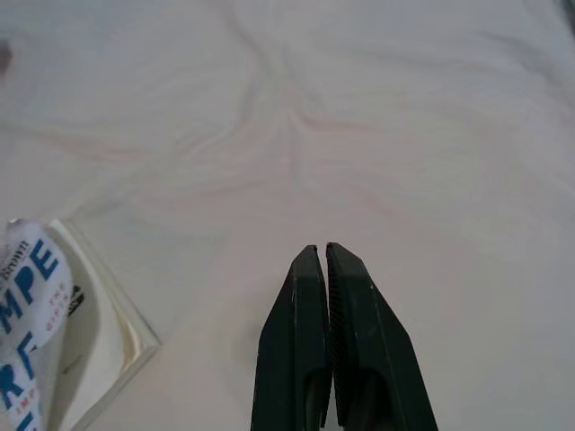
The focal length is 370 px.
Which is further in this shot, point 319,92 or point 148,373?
point 319,92

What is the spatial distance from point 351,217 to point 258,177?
0.104 meters

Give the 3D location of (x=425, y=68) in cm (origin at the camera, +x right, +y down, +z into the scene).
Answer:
(14.1, -14.9, 36.9)

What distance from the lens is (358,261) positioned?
0.094 meters

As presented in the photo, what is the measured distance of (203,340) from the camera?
0.317m

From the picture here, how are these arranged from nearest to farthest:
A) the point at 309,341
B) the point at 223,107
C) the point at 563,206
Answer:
the point at 309,341 < the point at 563,206 < the point at 223,107

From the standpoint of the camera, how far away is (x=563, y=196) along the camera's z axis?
28.7 cm

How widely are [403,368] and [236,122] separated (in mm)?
369

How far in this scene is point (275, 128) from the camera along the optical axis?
0.384 meters

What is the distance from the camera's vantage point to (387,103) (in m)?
0.363

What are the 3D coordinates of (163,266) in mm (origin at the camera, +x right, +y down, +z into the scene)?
(-123, 52, 355)

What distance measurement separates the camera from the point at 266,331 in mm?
74

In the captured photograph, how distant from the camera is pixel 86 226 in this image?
398 mm

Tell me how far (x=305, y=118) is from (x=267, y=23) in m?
0.169

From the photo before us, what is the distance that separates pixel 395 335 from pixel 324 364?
0.65 inches

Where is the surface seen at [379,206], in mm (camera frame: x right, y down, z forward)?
(81, -6, 319)

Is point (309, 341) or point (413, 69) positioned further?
point (413, 69)

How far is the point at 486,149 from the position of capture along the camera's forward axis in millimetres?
319

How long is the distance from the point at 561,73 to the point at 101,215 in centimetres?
48.1

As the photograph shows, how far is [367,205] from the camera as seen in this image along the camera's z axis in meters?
0.321

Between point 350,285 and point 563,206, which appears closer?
point 350,285

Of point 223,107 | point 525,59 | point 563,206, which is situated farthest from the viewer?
point 223,107
